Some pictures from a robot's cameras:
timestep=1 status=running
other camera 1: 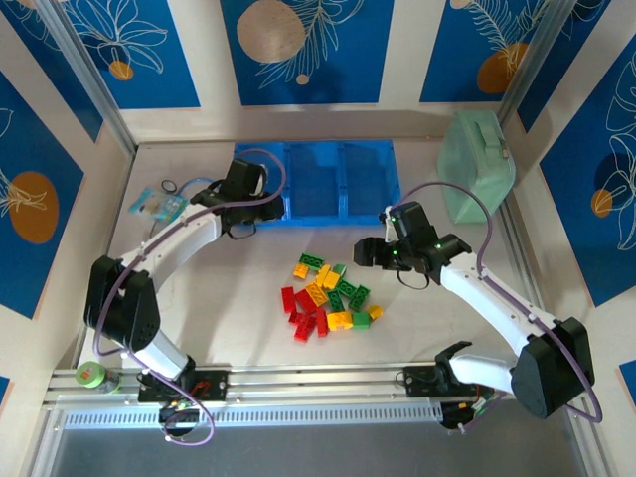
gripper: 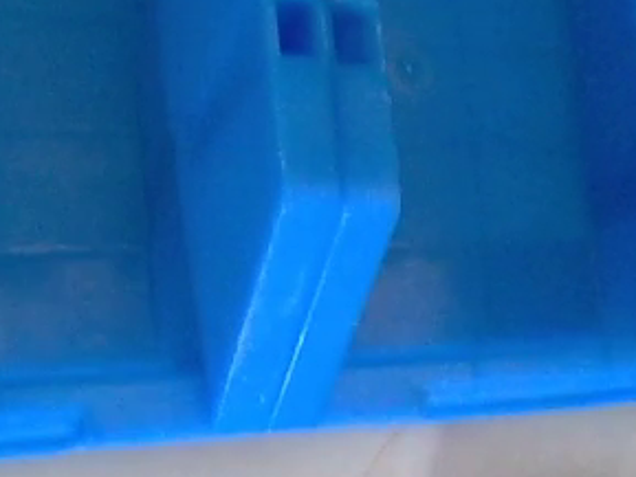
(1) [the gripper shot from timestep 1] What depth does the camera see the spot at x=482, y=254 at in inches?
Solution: 11.1 inches.
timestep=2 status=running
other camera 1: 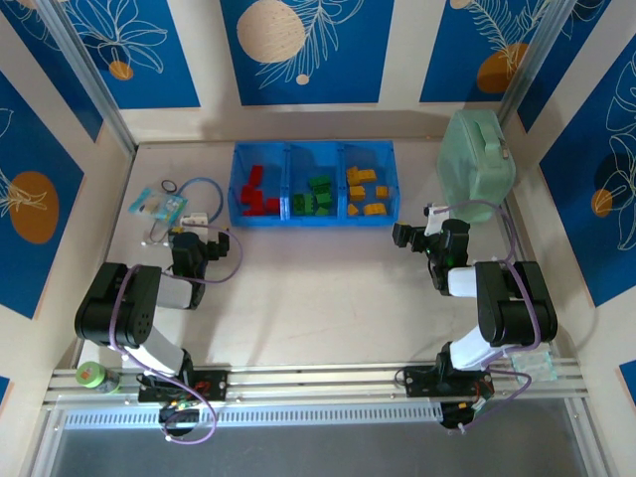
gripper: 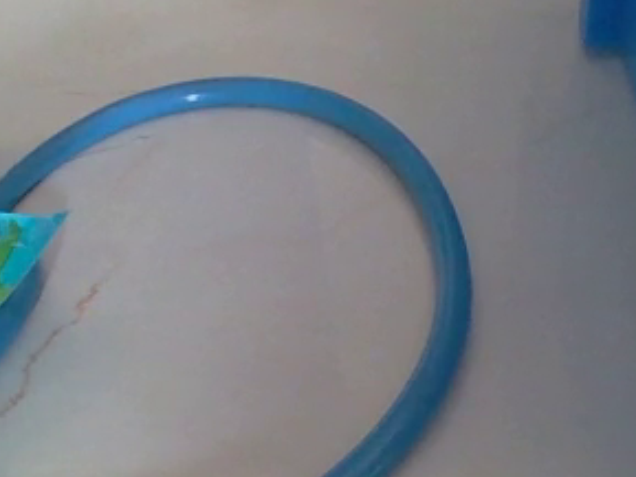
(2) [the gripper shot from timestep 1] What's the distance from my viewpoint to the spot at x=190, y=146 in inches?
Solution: 7.7 inches.
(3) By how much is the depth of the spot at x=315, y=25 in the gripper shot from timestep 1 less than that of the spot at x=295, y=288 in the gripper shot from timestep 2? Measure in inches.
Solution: 2.9 inches.
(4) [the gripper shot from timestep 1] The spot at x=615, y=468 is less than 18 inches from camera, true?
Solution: Yes.
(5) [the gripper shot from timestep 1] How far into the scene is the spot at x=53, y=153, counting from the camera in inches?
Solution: 9.4 inches.
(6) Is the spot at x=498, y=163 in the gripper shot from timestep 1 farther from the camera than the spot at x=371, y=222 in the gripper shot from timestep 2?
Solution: Yes.
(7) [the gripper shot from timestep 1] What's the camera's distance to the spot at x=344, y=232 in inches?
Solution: 5.9 inches.
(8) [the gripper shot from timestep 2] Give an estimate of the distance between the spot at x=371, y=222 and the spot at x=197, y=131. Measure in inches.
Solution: 3.0 inches.
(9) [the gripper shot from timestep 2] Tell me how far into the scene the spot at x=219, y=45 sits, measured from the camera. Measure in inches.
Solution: 12.9 inches.
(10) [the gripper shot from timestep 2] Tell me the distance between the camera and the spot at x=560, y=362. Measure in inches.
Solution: 7.8 inches.
